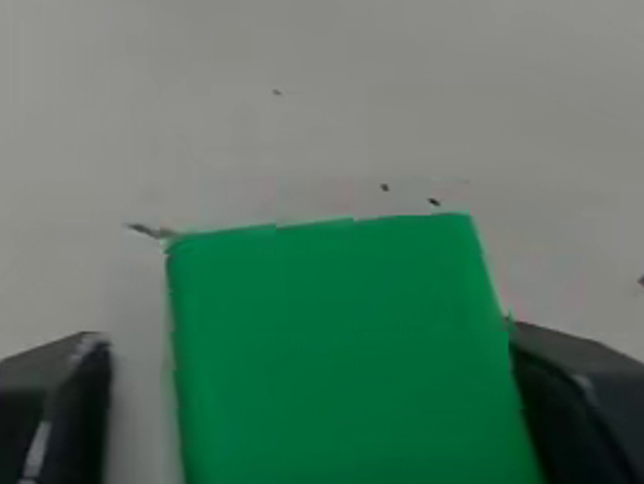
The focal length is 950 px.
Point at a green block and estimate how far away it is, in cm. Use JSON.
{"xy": [352, 427], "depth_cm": 7.3}
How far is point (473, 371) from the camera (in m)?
0.07
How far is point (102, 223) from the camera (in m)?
0.11
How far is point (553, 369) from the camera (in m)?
0.08
